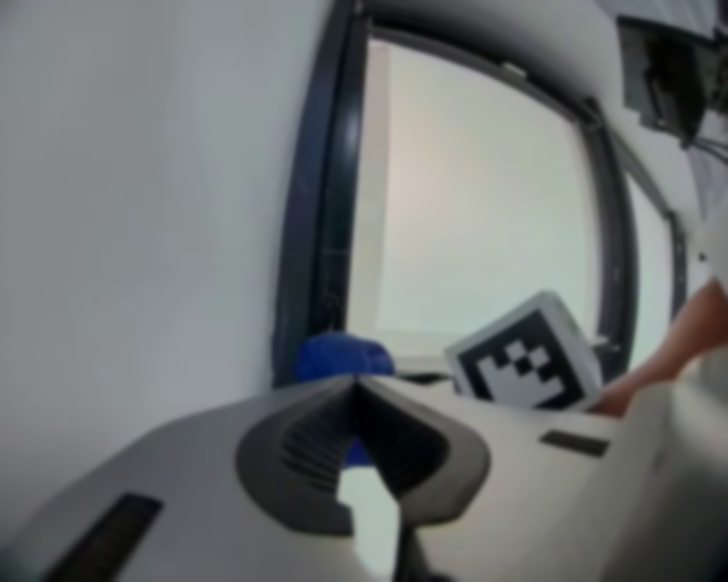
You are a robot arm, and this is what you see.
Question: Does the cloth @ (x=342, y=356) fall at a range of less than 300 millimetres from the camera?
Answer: yes

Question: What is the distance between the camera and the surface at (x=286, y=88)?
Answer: 150 millimetres

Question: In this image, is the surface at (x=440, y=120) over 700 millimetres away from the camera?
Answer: no

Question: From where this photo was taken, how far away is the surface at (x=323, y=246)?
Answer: 244 millimetres

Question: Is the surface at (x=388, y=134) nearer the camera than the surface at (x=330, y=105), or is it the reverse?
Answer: the surface at (x=330, y=105)

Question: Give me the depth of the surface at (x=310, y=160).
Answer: 208 millimetres

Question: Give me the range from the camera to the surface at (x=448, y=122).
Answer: 357 millimetres

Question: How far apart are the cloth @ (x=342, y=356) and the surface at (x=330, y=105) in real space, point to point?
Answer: 306 millimetres

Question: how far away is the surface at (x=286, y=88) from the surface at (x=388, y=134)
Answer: 244 millimetres

